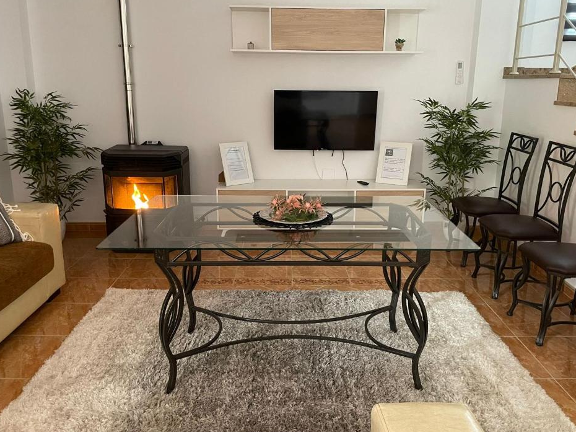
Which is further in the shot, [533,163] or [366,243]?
[533,163]

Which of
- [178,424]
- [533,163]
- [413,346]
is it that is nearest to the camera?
[178,424]

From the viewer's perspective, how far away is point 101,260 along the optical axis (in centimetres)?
422

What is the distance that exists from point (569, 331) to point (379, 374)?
1297 millimetres

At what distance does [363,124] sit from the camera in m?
4.59

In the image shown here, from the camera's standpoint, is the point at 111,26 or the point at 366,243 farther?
the point at 111,26

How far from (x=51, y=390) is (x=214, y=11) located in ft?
10.9

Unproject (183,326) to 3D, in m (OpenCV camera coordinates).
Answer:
(-0.61, 0.64, 2.99)

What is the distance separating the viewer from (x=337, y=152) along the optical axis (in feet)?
15.6

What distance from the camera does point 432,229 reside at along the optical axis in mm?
2575

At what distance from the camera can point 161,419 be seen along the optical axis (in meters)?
2.16

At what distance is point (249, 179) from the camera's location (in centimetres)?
464

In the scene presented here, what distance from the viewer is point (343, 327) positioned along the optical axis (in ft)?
9.81

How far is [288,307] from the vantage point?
3.28 m

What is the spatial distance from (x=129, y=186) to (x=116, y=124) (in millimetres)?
673

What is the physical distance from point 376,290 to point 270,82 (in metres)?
2.14

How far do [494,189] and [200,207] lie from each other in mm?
3001

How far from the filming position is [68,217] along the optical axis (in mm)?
4908

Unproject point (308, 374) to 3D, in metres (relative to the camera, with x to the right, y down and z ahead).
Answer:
(0.10, 0.77, 2.51)

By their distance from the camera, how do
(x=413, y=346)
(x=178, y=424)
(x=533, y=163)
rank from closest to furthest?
1. (x=178, y=424)
2. (x=413, y=346)
3. (x=533, y=163)

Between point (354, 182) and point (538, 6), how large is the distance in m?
2.18

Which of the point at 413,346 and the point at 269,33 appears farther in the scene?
the point at 269,33

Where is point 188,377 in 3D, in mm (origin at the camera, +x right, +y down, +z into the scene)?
(-480, 778, 2486)
